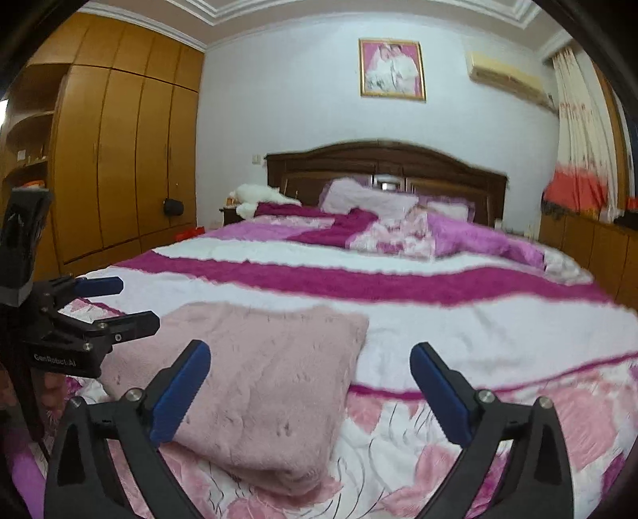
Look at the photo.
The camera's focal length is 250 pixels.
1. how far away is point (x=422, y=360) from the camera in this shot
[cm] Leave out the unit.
9.3
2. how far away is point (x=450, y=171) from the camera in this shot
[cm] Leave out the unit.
157.4
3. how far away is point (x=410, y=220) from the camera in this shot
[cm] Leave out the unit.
114.2
